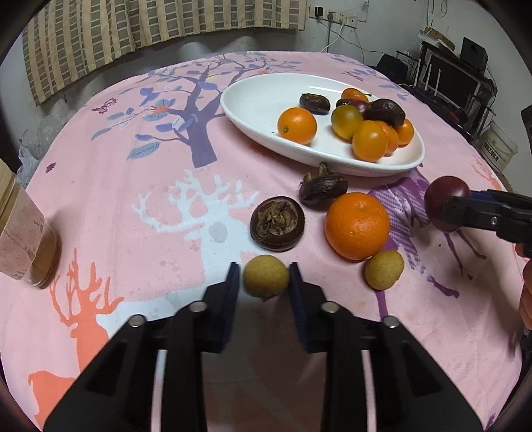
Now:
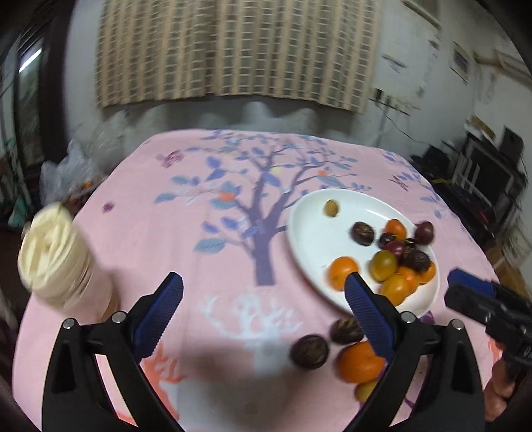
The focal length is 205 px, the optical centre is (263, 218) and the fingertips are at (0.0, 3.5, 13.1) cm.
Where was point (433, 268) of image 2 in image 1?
[408, 125]
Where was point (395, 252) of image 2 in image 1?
[358, 109]
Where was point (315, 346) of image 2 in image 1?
[279, 207]
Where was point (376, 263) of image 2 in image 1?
[337, 117]
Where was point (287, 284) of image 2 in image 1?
[232, 156]
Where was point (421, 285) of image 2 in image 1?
[401, 147]
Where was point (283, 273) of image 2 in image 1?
[225, 147]
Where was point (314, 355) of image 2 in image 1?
[281, 220]
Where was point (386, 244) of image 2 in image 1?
[345, 104]
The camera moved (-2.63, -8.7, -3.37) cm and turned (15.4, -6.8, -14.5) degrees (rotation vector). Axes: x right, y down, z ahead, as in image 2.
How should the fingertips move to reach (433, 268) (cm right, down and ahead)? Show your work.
Same point in image 1: (408, 125)
Lens distortion: too large to triangulate
Estimated depth ≈ 21.3 cm
Right of the camera ≈ 24.5 cm
Down from the camera ≈ 7.1 cm
Offset = (right, down, depth) − fingertips = (24.5, 7.1, 21.3) − (0.0, 3.5, 13.1) = (24.5, 3.6, 8.2) cm
If I closed now, would that point be between the fingertips? no
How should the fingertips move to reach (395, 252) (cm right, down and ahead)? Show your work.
Same point in image 1: (358, 109)
Lens distortion: too large to triangulate
Estimated depth ≈ 23.8 cm
Right of the camera ≈ 18.3 cm
Down from the camera ≈ 4.7 cm
Offset = (right, down, depth) − fingertips = (18.3, 4.7, 23.8) − (0.0, 3.5, 13.1) = (18.3, 1.2, 10.7) cm
If I closed now, would that point be between the fingertips? no
